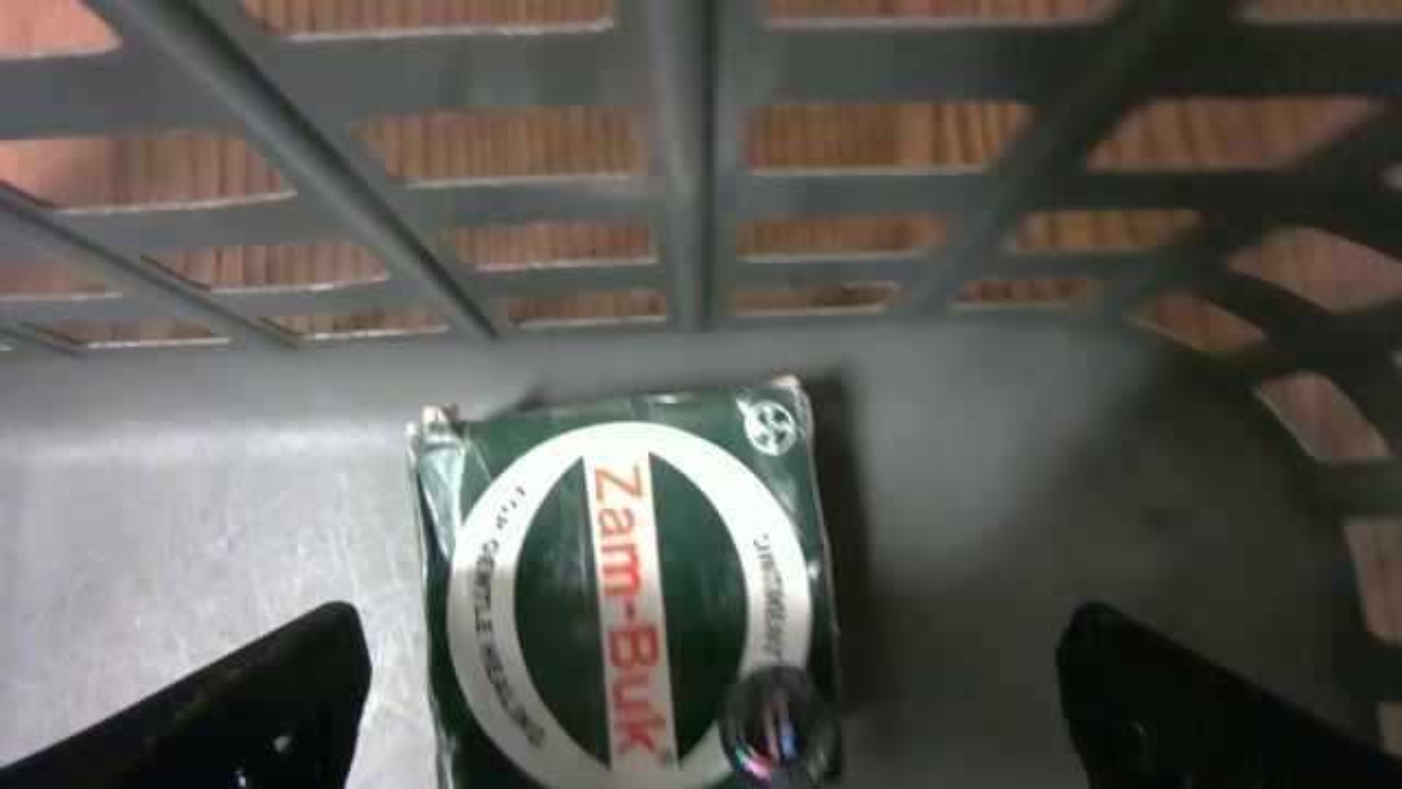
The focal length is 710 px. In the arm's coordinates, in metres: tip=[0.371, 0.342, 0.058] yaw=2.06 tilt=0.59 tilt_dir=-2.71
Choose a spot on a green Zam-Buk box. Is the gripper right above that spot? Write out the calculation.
Green Zam-Buk box: pixel (621, 524)
Spot straight below the gripper: (698, 635)
Gap right in the image ≈ -0.011 m
Gap up in the image ≈ 0.015 m
Image right, in the arm's axes = (cos(yaw), sin(yaw)) = (cos(2.06), sin(2.06)) = (-0.470, 0.883)
Image up, in the arm's axes = (-sin(yaw), cos(yaw)) = (-0.883, -0.470)
Move = gap right * image right + gap up * image up = -0.011 * (-0.470, 0.883) + 0.015 * (-0.883, -0.470) = (-0.008, -0.017) m
Target = tip + move = (0.371, 0.342) + (-0.008, -0.017) = (0.363, 0.325) m
Length of the move = sqrt((-0.008)^2 + (-0.017)^2) = 0.019 m
Lined up (within 0.02 m)? 0.019 < 0.02, so yes
